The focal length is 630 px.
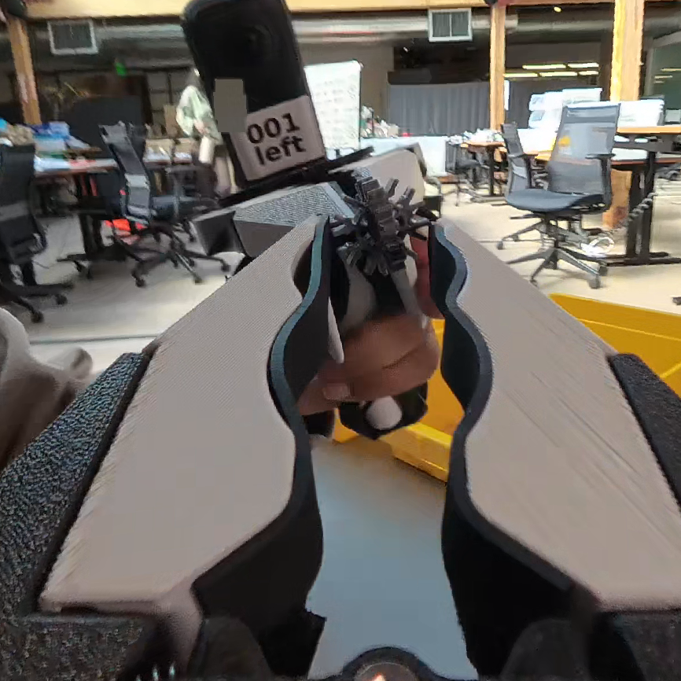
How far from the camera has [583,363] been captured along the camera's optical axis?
0.092 m

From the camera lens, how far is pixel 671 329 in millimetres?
623

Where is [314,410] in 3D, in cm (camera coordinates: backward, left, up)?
(-29.1, 0.9, -3.1)

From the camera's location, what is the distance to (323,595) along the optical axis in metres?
0.434

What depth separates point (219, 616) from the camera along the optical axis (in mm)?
65

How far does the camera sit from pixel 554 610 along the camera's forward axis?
6.5 cm

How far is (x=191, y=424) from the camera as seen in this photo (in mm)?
86

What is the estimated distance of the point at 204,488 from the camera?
0.254 ft

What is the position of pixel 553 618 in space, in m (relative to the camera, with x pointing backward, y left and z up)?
(-0.063, -0.021, -0.027)

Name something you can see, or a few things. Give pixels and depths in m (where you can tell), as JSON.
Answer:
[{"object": "yellow bin", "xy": [649, 344]}, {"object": "dark snowflake-shaped connector", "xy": [379, 222], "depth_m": 0.143}]

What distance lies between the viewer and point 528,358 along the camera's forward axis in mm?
93
